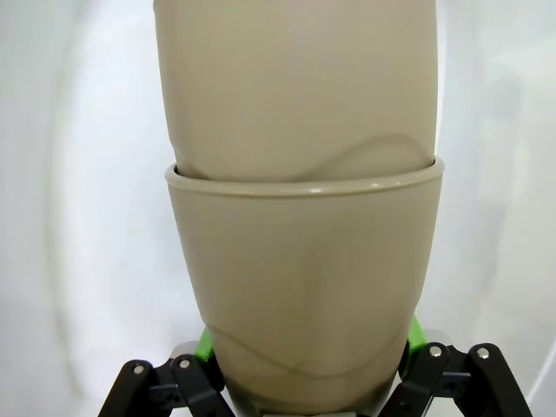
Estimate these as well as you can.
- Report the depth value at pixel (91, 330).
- 22.9 cm
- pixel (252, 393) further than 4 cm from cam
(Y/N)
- Y
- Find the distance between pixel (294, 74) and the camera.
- 5.3 cm
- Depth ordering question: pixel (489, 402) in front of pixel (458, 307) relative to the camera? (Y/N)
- Y
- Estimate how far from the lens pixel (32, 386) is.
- 21.9 cm
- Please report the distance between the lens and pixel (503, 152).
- 22.4 cm
